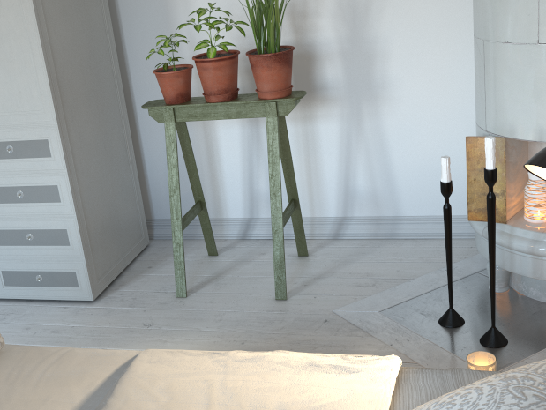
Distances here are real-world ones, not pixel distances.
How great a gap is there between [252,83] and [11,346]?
197cm

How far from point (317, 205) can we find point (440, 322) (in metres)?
1.03

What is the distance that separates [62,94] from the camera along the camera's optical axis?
3031mm

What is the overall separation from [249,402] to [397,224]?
224 cm

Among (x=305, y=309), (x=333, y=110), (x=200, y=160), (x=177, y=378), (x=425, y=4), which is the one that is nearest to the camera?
(x=177, y=378)

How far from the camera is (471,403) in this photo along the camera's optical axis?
1.15 metres

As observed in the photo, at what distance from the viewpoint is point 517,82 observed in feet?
8.40

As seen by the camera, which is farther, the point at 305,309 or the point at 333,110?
the point at 333,110

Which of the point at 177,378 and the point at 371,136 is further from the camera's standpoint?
the point at 371,136

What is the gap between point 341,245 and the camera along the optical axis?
11.6ft

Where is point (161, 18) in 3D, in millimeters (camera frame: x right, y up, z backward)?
(-503, 842, -3514)

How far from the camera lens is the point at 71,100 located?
310 cm

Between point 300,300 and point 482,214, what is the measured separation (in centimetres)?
77

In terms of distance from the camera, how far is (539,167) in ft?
5.45

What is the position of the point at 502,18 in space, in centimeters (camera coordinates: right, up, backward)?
(73, 60, -254)

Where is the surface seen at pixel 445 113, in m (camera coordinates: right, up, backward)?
(0.73, 0.39, -3.36)

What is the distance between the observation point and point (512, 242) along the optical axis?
2.72 m

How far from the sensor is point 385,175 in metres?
3.52

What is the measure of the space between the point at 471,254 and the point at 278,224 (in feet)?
2.82

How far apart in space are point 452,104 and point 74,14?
1.61 meters

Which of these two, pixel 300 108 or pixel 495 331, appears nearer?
pixel 495 331

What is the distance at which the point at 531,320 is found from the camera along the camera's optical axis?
9.03 ft

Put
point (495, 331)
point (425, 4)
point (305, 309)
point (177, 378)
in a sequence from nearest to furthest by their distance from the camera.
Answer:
point (177, 378) < point (495, 331) < point (305, 309) < point (425, 4)
